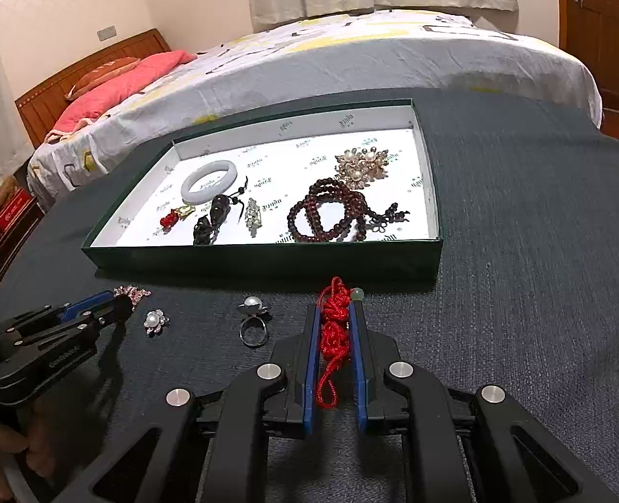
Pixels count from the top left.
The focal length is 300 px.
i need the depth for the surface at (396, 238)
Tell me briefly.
It's 196 mm away.

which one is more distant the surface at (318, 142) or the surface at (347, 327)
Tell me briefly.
I'd go with the surface at (318, 142).

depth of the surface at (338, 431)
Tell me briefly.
Looks like 125 mm.

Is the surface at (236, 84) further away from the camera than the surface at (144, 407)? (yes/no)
yes

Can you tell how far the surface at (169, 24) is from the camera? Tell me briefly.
I'd say 1598 mm.

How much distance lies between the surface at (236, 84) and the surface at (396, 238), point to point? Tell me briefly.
Around 525 mm.

